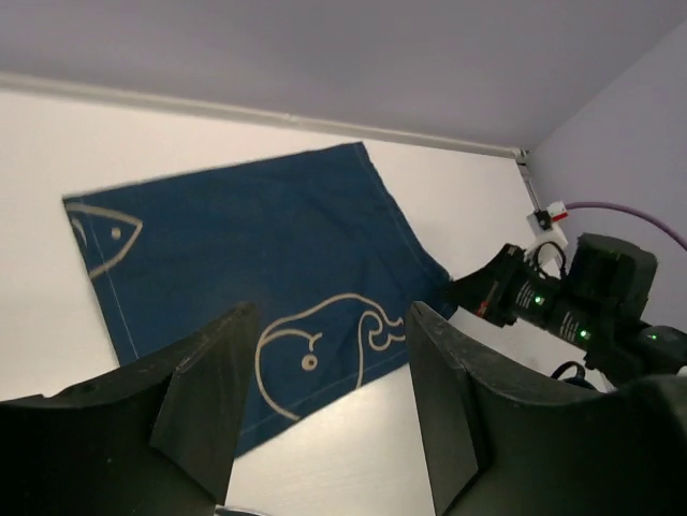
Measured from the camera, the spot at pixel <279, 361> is 51 cm away.
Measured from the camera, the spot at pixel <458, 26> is 60 cm away.
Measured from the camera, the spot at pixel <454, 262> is 68 cm away.
